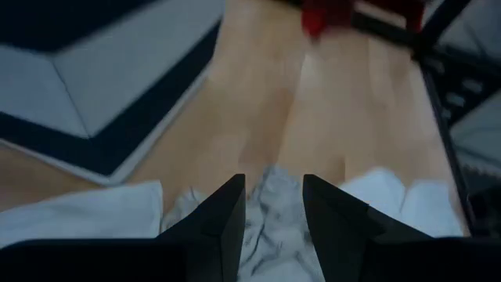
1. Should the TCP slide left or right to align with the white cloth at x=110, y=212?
left
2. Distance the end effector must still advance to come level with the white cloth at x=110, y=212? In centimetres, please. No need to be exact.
approximately 8 cm
